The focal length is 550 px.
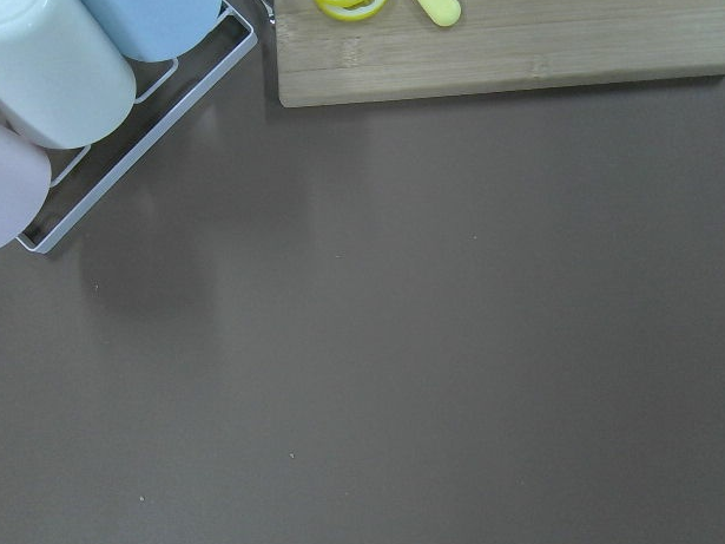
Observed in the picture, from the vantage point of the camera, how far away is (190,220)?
40.0 centimetres

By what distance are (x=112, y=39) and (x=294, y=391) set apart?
24.7cm

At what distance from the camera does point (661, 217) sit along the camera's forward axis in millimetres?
389

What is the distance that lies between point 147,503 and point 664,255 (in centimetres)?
40.3

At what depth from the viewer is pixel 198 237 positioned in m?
0.398

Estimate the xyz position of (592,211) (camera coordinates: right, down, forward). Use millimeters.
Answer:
(164, -43, 391)

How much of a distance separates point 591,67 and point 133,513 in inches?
17.61

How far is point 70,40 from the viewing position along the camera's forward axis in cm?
27.5

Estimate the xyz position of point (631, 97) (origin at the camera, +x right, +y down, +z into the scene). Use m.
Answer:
(0.195, -0.127, 0.397)

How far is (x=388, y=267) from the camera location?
1.286ft

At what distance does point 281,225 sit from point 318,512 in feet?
0.664

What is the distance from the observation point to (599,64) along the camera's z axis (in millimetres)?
384

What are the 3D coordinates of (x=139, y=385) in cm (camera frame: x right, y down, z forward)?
(-15.8, 8.1, 39.1)

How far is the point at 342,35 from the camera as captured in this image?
39.0 centimetres

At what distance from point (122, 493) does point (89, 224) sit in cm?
19.3

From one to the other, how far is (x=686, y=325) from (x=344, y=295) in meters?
0.240

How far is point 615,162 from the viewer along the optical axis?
393mm

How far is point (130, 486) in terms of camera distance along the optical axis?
385 millimetres
